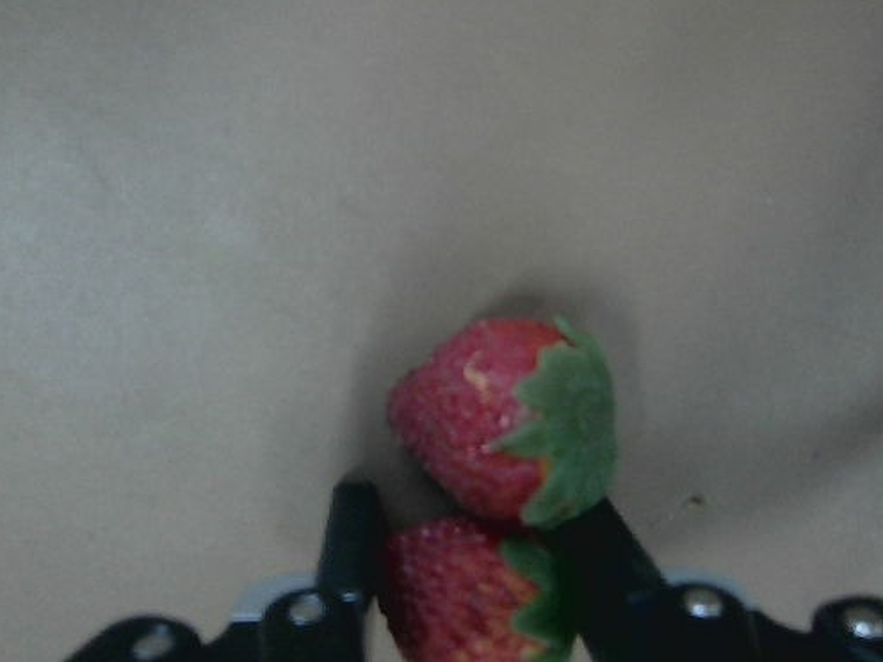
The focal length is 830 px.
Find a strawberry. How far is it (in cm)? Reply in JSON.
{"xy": [504, 417], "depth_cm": 11.5}
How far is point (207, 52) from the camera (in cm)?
13.2
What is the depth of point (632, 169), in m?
0.135
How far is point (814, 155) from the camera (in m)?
0.134
